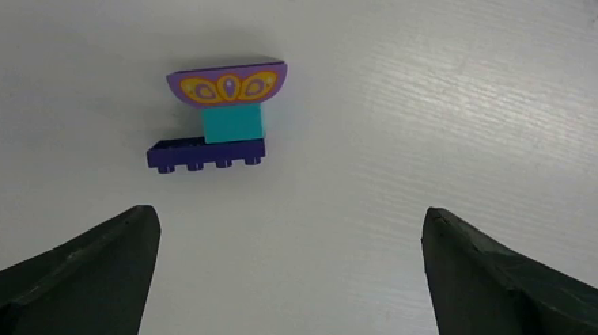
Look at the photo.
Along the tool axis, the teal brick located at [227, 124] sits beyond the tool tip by 112 mm.
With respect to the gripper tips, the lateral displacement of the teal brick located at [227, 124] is 37 mm to the left.
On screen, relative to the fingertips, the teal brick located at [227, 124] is higher.
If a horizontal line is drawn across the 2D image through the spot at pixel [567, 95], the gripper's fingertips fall below it.
